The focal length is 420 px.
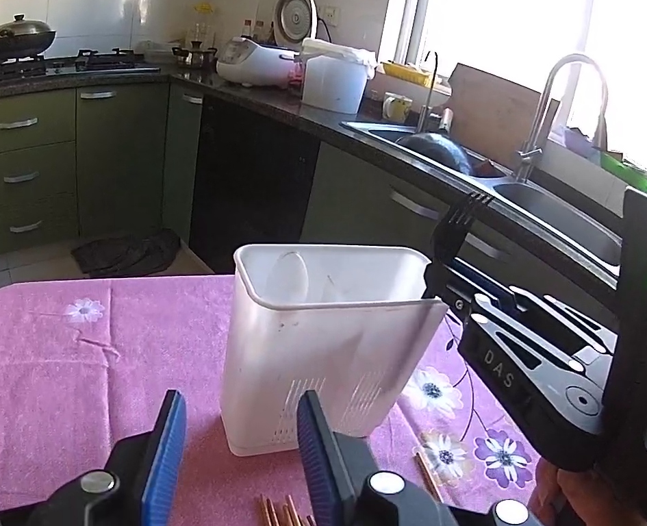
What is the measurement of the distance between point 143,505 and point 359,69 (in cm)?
134.0

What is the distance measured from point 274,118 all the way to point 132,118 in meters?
0.72

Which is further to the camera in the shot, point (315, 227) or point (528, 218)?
point (315, 227)

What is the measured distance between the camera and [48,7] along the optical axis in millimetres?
1386

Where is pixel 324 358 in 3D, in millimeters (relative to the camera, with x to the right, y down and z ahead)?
(1, 58, 254)

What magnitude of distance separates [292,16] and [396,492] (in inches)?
68.75

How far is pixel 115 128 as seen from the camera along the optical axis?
148.0 centimetres

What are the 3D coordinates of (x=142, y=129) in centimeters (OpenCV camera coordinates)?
(-72.3, -57.3, 157.2)

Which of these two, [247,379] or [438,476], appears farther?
[438,476]

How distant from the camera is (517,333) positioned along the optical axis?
18.0 cm

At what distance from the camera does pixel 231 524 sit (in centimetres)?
24.7

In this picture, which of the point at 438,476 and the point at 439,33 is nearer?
the point at 438,476

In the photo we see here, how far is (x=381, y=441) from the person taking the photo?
349 millimetres

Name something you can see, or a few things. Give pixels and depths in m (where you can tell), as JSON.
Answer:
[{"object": "fork", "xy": [453, 233], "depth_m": 0.248}, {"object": "sink counter", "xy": [518, 195]}, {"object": "pink cloth-covered table", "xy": [80, 373], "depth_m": 0.318}, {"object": "wok", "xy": [18, 41], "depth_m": 1.126}, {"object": "white plastic utensil holder", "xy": [313, 346], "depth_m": 0.244}]

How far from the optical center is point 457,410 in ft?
1.32

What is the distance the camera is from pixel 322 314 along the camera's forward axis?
23.0cm

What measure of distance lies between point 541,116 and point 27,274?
1.92m

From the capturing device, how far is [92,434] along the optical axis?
27.2 cm
